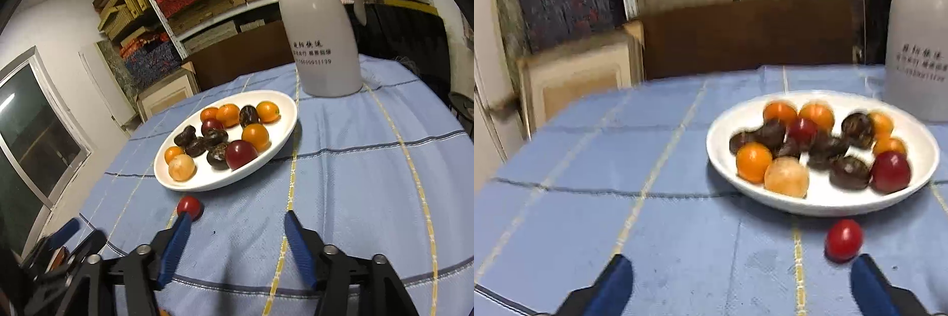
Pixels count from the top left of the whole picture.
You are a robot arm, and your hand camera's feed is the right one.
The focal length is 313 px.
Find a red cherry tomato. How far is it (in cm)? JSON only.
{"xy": [843, 240], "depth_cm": 21.9}
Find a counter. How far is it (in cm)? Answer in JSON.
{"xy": [694, 299], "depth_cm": 21.3}
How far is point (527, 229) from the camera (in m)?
0.286
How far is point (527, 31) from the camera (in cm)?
115.7
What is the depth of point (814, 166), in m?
0.328
